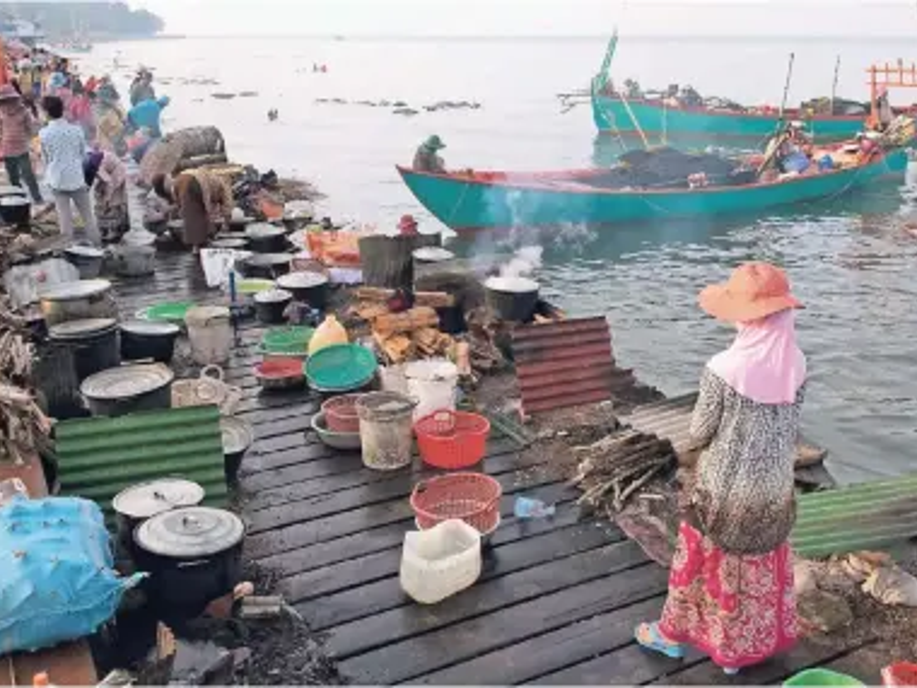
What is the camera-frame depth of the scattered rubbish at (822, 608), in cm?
460.2
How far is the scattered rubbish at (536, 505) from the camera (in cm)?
568.4
